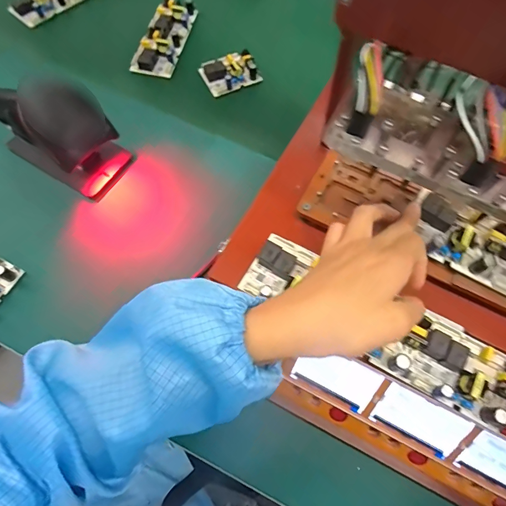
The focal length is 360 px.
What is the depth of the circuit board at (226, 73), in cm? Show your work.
Edges: (203, 81), (255, 62)
Physical size ≈ 8.4 cm
Size in the image = √((255 − 203)² + (81 − 62)²) = 55 px
Distance = focal length × physical size / size in the image = 360 × 8.4 / 55 = 55.0 cm
